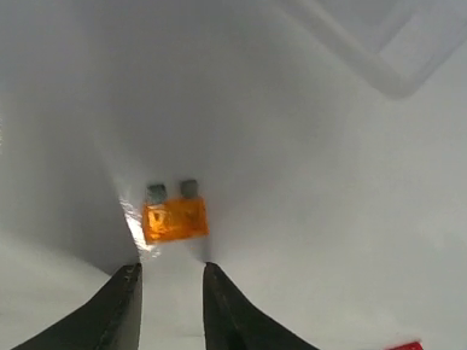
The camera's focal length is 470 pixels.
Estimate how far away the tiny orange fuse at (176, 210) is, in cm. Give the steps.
Actual size ≈ 1.8 cm
Edges: (142, 215), (204, 207)
Apparent size = √((204 − 142)² + (215 − 207)²) = 63 px
Distance from the camera = focal length × actual size ÷ apparent size = 470 × 1.8 ÷ 63 = 13.4 cm
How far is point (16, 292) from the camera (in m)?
0.145
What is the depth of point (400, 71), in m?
0.126
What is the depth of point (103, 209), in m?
0.132
